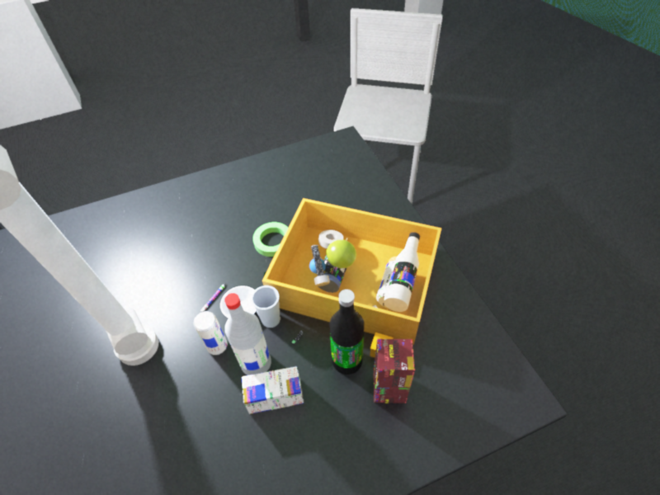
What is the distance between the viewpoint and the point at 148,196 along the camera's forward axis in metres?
1.535

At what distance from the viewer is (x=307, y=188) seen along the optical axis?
1.533 meters

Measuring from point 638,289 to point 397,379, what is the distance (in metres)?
1.743

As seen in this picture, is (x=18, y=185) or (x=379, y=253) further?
(x=379, y=253)

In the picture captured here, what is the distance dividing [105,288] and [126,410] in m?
0.318

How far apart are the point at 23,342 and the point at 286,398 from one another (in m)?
0.735

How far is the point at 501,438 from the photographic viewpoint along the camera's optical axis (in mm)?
1026

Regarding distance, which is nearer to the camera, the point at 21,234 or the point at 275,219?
the point at 21,234

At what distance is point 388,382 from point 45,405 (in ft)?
2.697

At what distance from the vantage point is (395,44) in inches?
87.27

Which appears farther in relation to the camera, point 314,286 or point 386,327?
point 314,286

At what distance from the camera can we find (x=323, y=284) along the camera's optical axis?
119.4cm

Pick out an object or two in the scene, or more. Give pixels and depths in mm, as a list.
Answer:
- cup (266, 300): 1203 mm
- box (272, 390): 1033 mm
- bolt (319, 268): 1194 mm
- bottle (246, 337): 984 mm

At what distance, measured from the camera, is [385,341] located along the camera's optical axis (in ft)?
3.191

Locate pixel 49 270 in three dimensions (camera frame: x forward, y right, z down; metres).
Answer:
(0.863, -0.524, 0.042)

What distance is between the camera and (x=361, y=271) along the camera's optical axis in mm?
1315

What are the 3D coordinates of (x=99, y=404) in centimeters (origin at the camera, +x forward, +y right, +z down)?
(110.4, -55.3, 37.7)

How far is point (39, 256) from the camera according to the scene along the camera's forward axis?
828 millimetres
